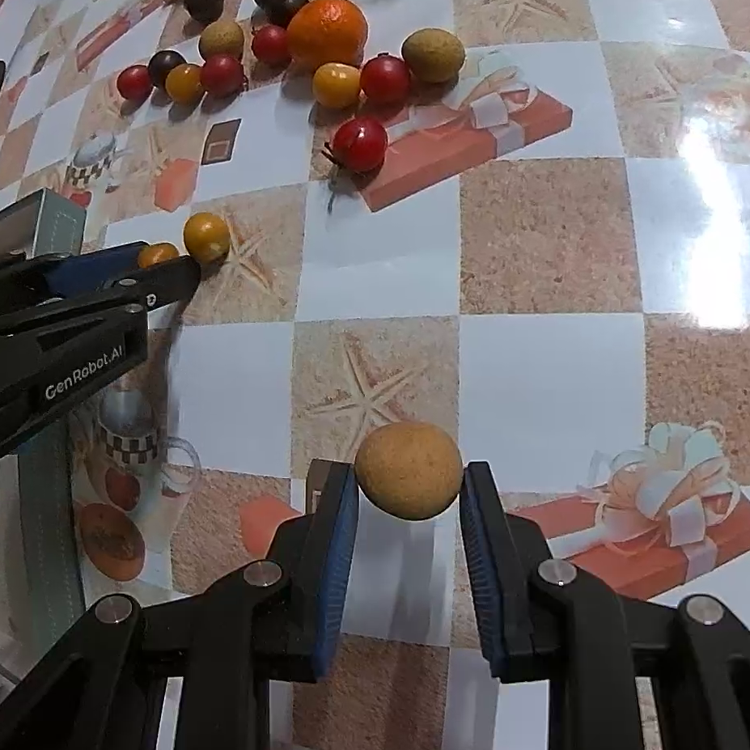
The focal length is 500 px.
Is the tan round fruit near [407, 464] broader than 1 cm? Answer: Yes.
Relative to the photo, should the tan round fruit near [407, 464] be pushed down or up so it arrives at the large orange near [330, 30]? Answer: Up.
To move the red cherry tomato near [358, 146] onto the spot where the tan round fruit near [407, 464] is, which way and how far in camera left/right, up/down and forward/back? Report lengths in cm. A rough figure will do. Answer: Right by 2 cm, down by 11 cm, back by 7 cm.
